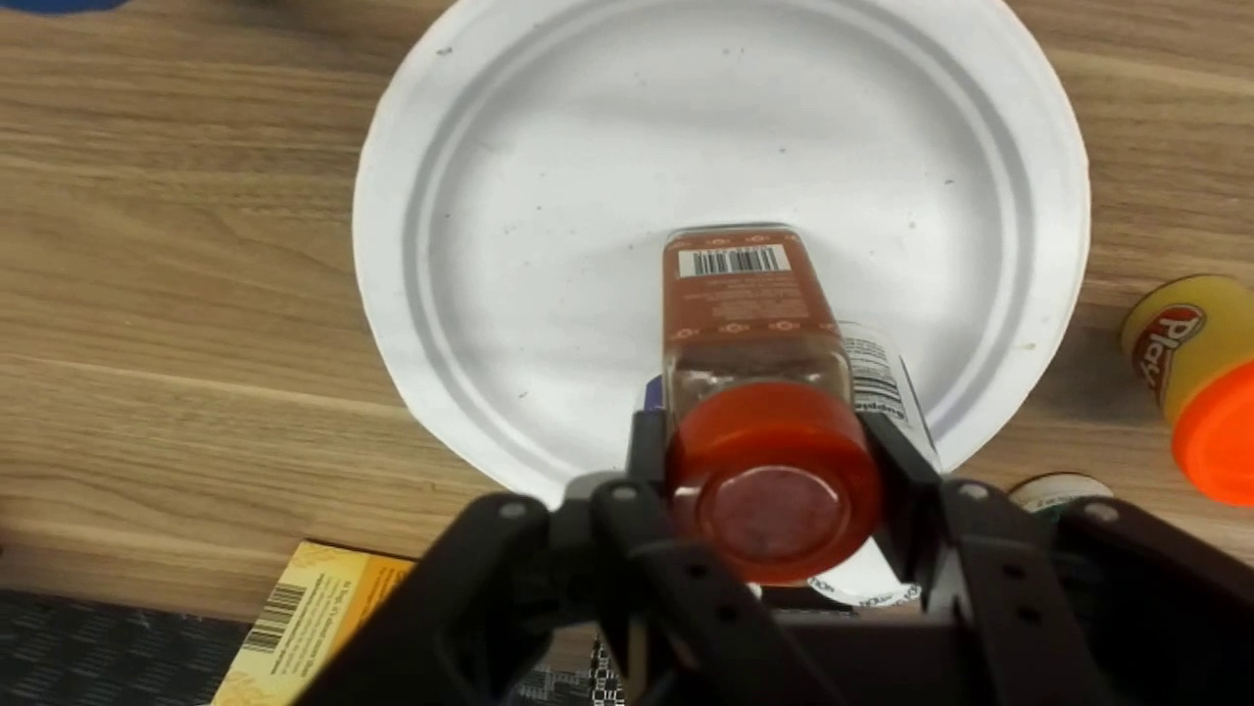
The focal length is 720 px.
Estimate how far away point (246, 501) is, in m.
0.330
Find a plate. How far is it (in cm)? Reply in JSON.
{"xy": [558, 294], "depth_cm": 24.7}
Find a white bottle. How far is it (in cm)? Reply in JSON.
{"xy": [875, 367], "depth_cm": 20.9}
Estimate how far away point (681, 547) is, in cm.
10.2
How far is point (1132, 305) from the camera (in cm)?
23.0
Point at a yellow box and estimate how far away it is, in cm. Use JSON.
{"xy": [304, 627], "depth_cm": 30.6}
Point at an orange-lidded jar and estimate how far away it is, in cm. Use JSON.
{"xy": [1202, 383], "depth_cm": 19.2}
